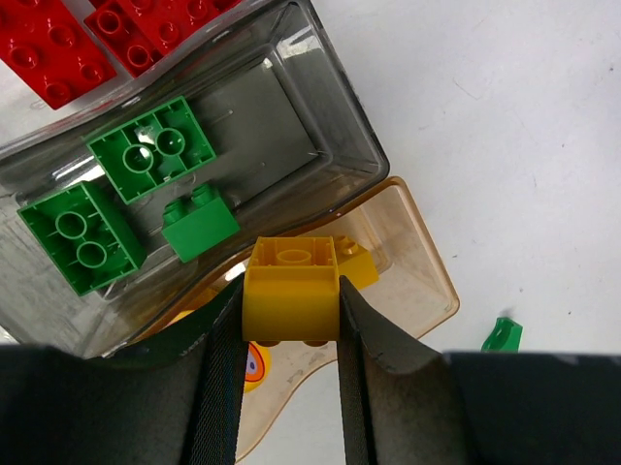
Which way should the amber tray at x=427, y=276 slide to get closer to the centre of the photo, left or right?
Left.
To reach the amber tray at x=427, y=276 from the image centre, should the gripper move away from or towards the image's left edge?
Away from.
